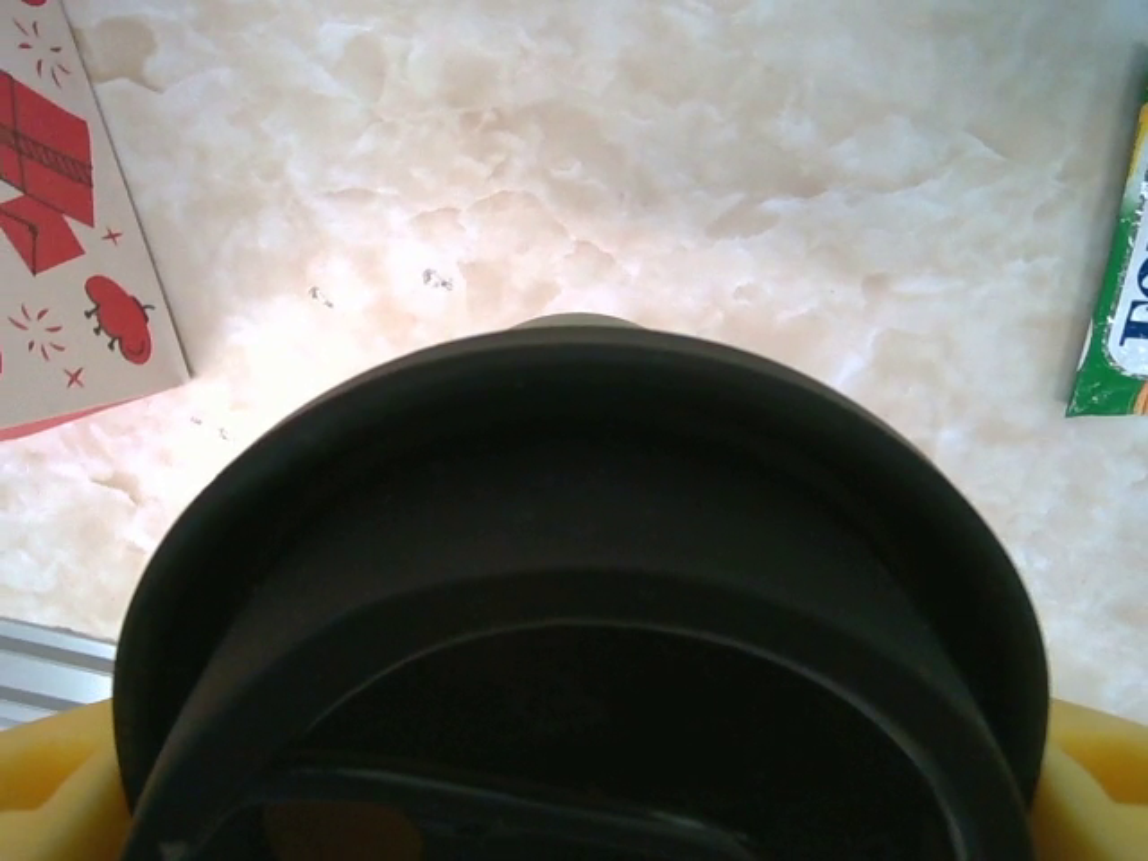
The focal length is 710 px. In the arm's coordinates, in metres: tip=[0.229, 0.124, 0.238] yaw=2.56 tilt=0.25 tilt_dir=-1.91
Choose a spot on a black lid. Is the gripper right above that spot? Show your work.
Black lid: at (574, 539)
Spot straight below the gripper: (605, 410)
Gap right in the image ≈ 0.002 m
Gap up in the image ≈ 0.036 m (as if seen from straight overhead; perspective puts the point's pixel below the landing spot)
Image right, in the arm's axes = (cos(yaw), sin(yaw)) = (cos(2.56), sin(2.56)) = (-0.836, 0.549)
Image up, in the arm's axes = (-sin(yaw), cos(yaw)) = (-0.549, -0.836)
Move = gap right · image right + gap up · image up = 0.002 · (-0.836, 0.549) + 0.036 · (-0.549, -0.836) = (-0.021, -0.029) m
New position = tip + move = (0.229, 0.124) + (-0.021, -0.029) = (0.208, 0.095) m
Length of the move = √((-0.021)² + (-0.029)²) = 0.036 m
Lined up (within 0.02 m)? 0.036 ≥ 0.02, so no
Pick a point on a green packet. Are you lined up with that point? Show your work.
Green packet: at (1113, 287)
Spot straight below the gripper: (605, 410)
Gap right in the image ≈ 0.205 m
Gap up in the image ≈ 0.054 m
Image right, in the arm's axes = (cos(yaw), sin(yaw)) = (cos(2.56), sin(2.56)) = (-0.836, 0.549)
Image up, in the arm's axes = (-sin(yaw), cos(yaw)) = (-0.549, -0.836)
Move = gap right · image right + gap up · image up = 0.205 · (-0.836, 0.549) + 0.054 · (-0.549, -0.836) = (-0.201, 0.067) m
New position = tip + move = (0.229, 0.124) + (-0.201, 0.067) = (0.028, 0.191) m
Length of the move = √((-0.201)² + 0.067²) = 0.212 m
Lined up (within 0.02 m)? 0.212 ≥ 0.02, so no
